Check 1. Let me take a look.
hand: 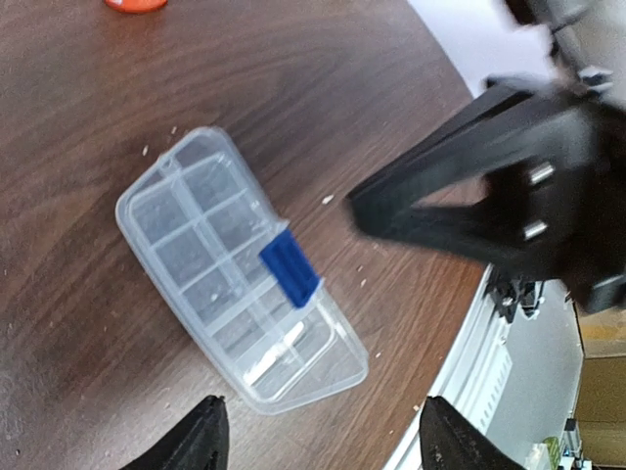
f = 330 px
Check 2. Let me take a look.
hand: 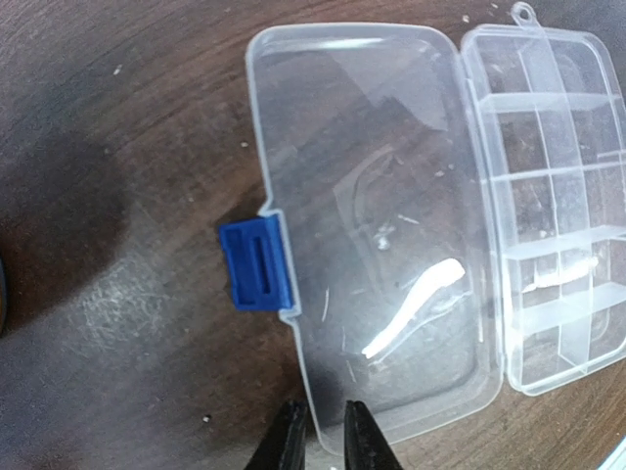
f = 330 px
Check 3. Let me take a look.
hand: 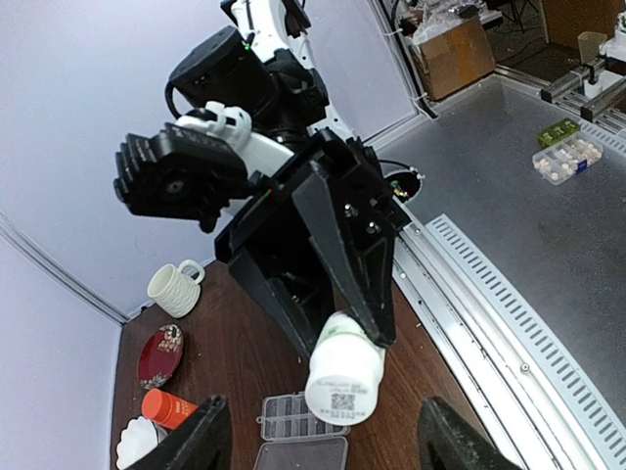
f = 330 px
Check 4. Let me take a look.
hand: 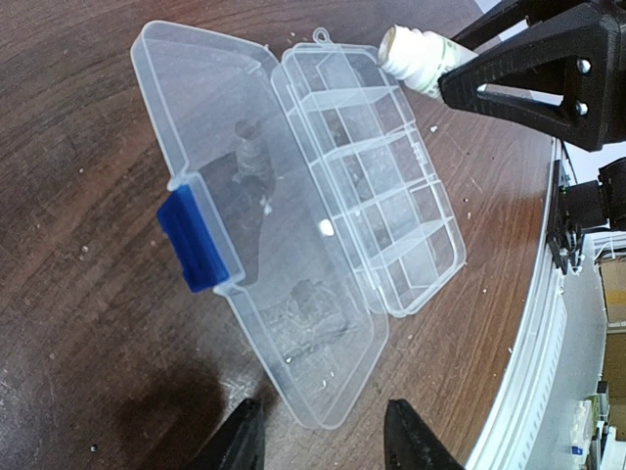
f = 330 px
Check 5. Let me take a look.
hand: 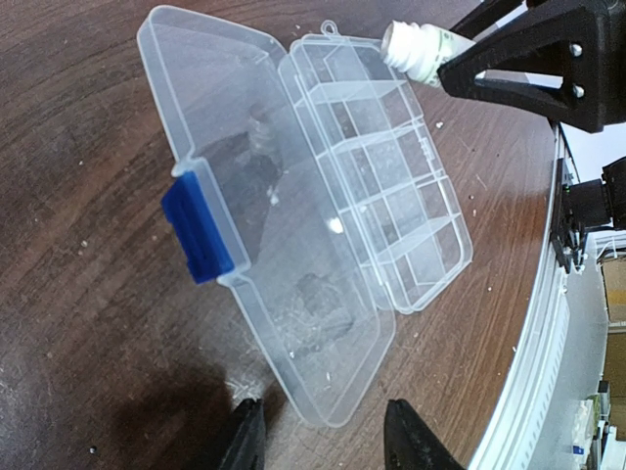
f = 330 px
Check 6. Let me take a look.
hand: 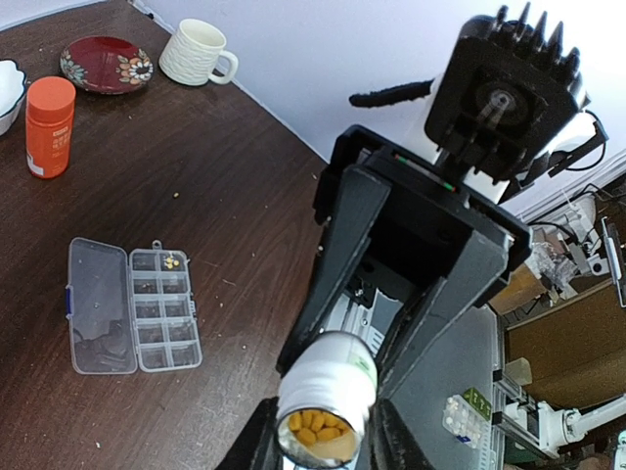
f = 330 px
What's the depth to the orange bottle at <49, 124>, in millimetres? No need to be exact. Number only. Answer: 225
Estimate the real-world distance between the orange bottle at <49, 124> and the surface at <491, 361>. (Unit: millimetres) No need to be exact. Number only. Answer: 923
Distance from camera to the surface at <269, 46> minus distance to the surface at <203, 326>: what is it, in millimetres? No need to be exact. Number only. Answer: 234
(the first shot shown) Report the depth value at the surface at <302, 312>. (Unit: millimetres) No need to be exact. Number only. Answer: 201
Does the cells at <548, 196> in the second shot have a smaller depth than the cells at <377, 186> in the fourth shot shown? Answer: Yes
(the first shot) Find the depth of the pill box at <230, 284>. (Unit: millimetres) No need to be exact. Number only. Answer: 177
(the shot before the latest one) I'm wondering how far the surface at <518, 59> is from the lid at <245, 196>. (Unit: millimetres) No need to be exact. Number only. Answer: 154
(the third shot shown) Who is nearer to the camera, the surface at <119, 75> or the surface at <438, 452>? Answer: surface at <438, 452>
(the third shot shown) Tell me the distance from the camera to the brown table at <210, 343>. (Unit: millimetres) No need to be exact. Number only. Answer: 592
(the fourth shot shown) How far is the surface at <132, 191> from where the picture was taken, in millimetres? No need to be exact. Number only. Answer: 96
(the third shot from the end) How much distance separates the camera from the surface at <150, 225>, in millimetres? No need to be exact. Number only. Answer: 98
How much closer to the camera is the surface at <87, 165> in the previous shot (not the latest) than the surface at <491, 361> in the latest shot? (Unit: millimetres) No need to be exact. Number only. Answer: 622
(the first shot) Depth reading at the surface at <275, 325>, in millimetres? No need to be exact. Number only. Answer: 188
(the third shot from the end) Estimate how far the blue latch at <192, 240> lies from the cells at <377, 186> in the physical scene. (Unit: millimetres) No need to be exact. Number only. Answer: 103
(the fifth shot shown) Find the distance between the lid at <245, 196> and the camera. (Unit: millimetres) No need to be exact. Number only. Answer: 108
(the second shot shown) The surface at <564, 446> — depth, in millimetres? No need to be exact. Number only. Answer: 122
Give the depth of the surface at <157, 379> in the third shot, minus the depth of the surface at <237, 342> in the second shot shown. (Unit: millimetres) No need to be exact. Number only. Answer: 488
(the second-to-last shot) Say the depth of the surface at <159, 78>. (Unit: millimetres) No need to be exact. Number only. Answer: 65
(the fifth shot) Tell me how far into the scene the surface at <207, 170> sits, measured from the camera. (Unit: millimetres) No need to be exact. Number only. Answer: 69
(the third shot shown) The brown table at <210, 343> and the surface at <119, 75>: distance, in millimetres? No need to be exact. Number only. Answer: 564
